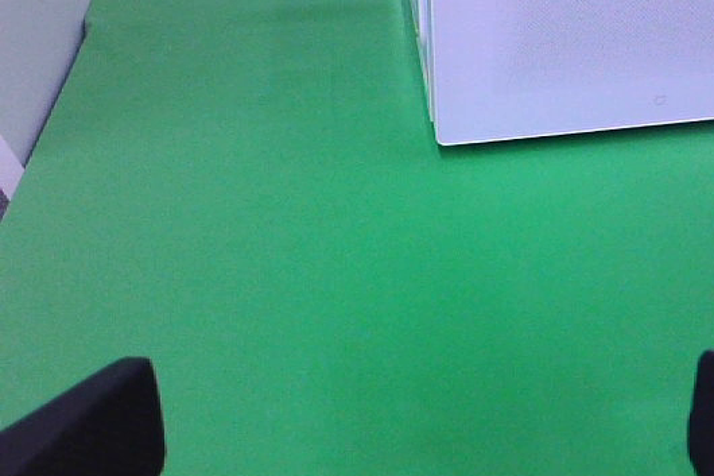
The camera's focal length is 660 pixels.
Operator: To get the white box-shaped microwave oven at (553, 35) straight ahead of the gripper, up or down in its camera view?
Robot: up
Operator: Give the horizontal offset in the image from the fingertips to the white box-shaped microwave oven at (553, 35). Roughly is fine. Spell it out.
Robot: right: nine centimetres
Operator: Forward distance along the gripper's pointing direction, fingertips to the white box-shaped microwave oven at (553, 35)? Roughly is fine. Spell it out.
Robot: thirty-nine centimetres
